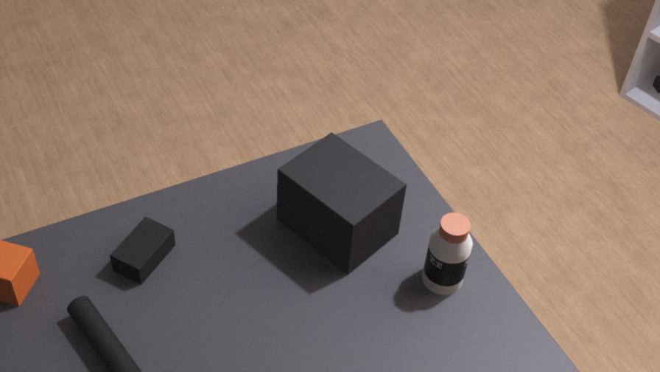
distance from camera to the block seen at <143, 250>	932 millimeters
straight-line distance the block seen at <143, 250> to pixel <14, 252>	127 millimeters
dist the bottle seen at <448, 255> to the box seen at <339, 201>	123 millimeters
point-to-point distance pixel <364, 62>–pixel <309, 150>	1435 millimeters
